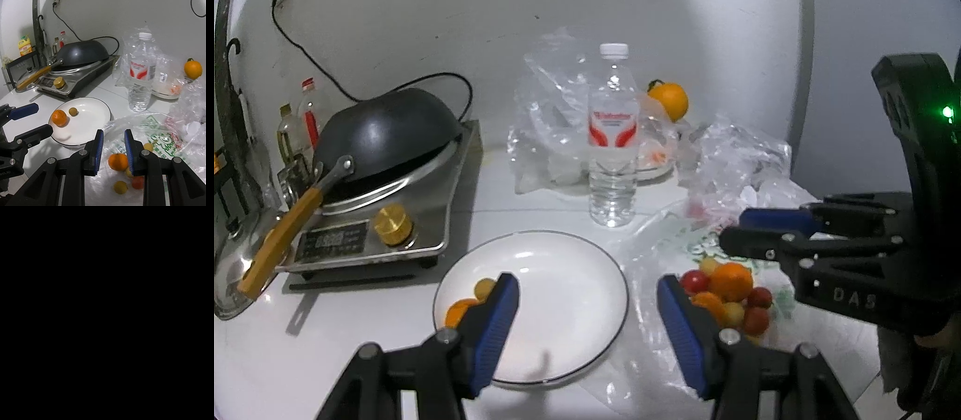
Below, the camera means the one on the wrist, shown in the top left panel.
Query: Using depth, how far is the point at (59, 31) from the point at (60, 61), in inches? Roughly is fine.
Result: approximately 21 inches
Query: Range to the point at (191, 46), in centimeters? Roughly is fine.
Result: approximately 34 centimeters
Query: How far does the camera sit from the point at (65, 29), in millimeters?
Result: approximately 673 millimeters
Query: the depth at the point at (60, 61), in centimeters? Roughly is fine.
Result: approximately 44 centimeters
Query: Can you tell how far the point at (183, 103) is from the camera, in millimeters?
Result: approximately 200 millimeters
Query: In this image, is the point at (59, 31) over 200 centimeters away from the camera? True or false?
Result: false
